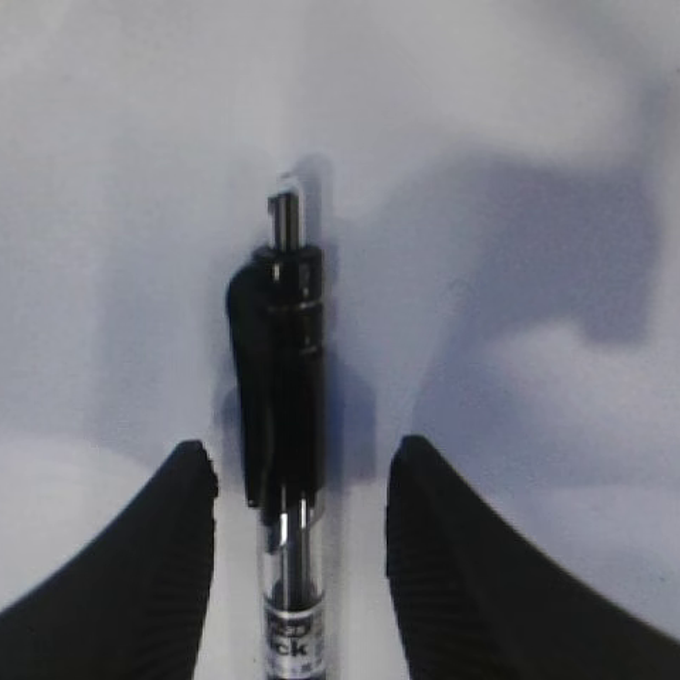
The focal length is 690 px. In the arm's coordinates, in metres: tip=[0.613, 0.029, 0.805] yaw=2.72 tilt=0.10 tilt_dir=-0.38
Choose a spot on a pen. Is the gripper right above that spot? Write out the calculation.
Pen: at (289, 369)
Where the gripper would land: (295, 458)
Offset right in the picture ≈ -0.001 m
Offset up in the picture ≈ 0.019 m
Picture right, in the arm's axes = (cos(yaw), sin(yaw)) = (cos(2.72), sin(2.72)) = (-0.912, 0.409)
Picture up, in the arm's axes = (-sin(yaw), cos(yaw)) = (-0.409, -0.912)
Move = offset right * picture right + offset up * picture up = -0.001 * (-0.912, 0.409) + 0.019 * (-0.409, -0.912) = (-0.007, -0.018) m
Target = tip + move = (0.613, 0.029) + (-0.007, -0.018) = (0.606, 0.011) m
Distance to move = sqrt((-0.007)^2 + (-0.018)^2) = 0.019 m
Lined up (within 0.02 m)? 0.019 < 0.02, so yes
